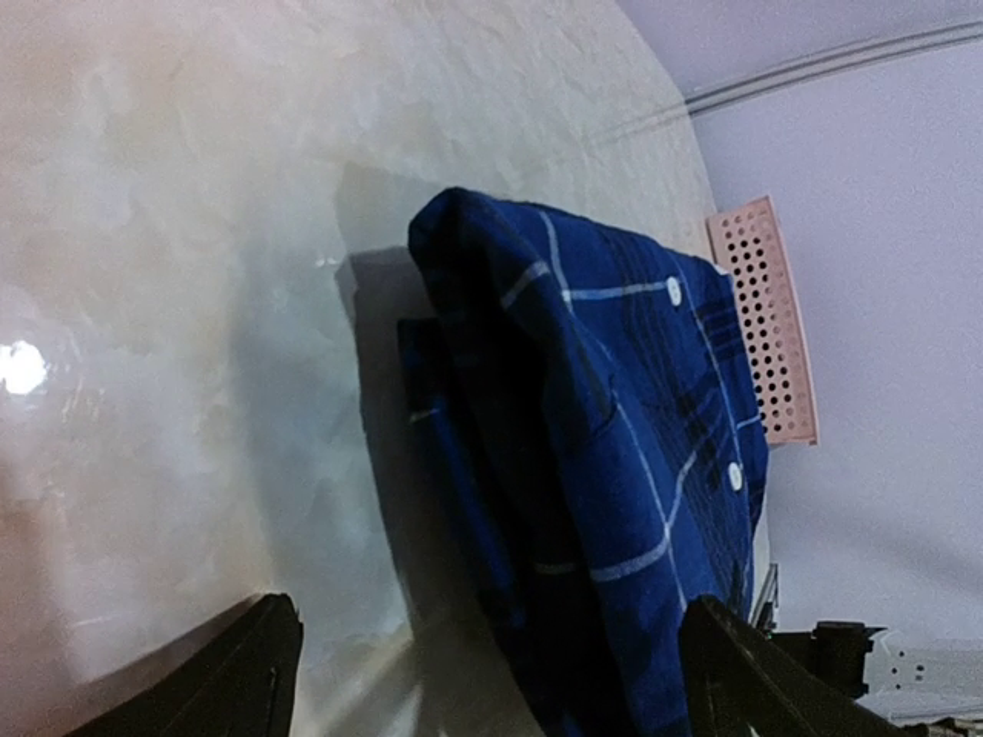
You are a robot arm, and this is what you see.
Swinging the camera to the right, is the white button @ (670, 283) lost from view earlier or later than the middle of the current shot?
later
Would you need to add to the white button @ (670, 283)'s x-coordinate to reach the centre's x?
no
